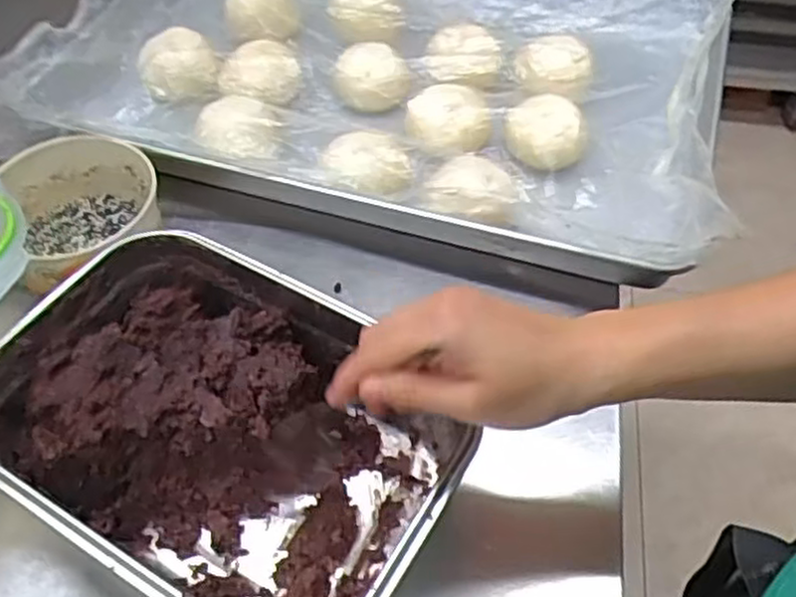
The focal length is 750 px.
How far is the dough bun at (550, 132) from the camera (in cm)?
68.1
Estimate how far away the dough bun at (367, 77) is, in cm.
73.5
